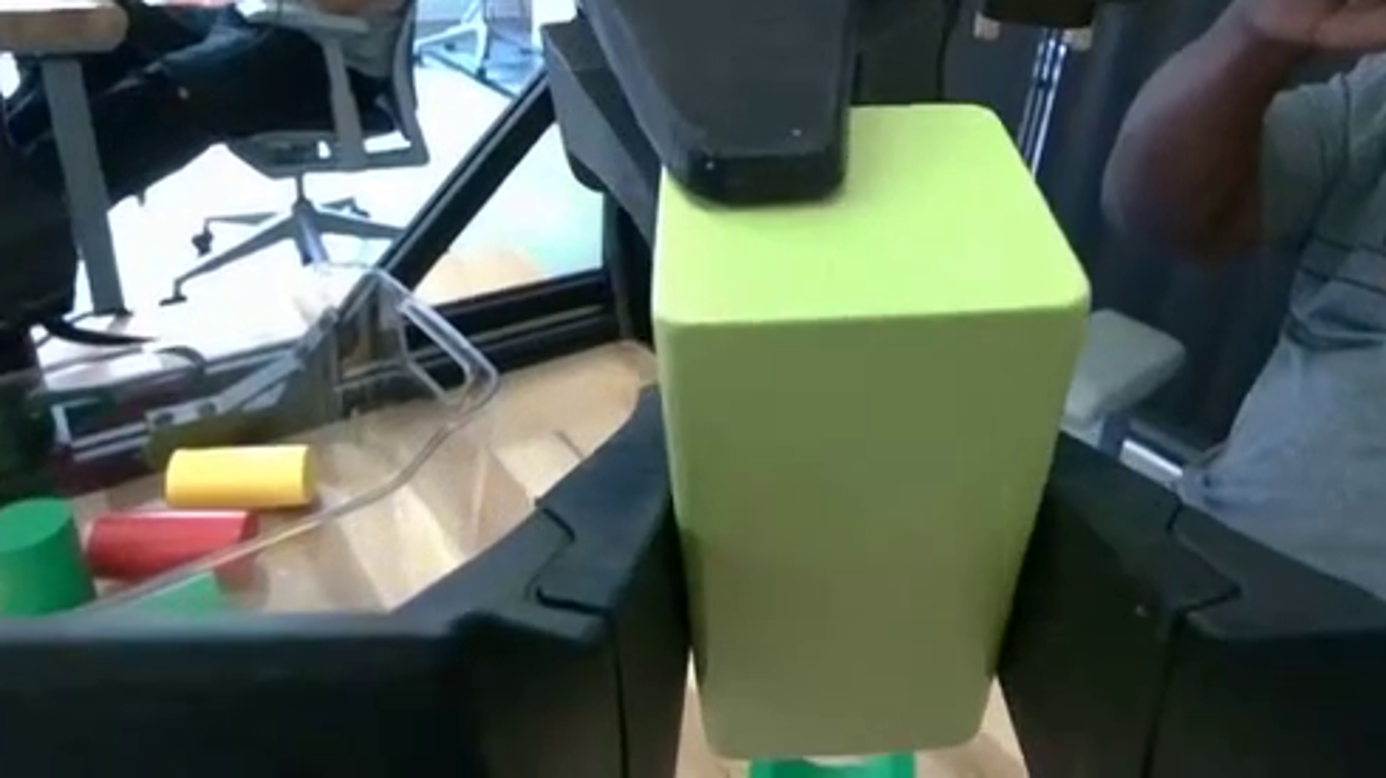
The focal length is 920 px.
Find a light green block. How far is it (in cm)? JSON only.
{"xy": [872, 315], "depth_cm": 6.6}
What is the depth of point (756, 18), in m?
0.084
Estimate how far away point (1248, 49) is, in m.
0.443
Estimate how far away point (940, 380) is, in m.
0.070
